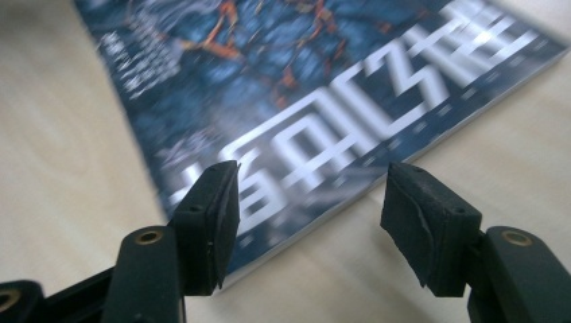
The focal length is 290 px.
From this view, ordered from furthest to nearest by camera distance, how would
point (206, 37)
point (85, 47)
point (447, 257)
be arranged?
point (85, 47), point (206, 37), point (447, 257)

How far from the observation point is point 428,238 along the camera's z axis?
2.69 inches

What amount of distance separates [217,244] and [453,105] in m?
0.111

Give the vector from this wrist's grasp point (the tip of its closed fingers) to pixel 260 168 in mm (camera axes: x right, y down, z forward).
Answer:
(-19, -3, 15)

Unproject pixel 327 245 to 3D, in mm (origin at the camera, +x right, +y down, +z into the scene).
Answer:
(17, 34, 116)

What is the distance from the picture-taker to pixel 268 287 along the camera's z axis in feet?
0.368

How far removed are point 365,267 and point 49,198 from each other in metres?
0.158

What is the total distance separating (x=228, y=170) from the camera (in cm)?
9.0

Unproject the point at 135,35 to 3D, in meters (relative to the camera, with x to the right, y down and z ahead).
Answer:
(-0.091, -0.077, 0.177)

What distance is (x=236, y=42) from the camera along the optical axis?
0.523 ft

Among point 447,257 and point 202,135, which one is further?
point 202,135

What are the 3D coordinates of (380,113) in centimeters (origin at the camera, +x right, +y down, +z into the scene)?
(4.2, -2.1, 12.8)

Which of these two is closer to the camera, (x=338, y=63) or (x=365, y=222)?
(x=365, y=222)

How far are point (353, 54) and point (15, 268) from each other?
189 mm

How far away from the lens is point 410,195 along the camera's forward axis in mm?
76

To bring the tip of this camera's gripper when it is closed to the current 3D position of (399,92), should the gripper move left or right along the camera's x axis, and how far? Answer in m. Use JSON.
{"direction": "right", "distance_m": 0.042}

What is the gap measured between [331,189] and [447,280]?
57mm

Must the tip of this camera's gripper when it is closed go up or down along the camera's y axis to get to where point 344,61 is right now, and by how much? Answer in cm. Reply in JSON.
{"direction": "up", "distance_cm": 5.5}

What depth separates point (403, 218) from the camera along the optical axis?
80 mm

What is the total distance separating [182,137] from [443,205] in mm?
115

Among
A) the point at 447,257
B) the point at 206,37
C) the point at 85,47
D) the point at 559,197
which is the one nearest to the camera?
the point at 447,257

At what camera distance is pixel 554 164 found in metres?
0.115

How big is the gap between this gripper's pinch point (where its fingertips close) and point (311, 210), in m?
0.013

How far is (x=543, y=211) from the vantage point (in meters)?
0.109

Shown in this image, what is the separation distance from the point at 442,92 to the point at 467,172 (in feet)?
0.119

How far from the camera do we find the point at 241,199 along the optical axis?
124 mm

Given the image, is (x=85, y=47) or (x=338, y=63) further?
(x=85, y=47)
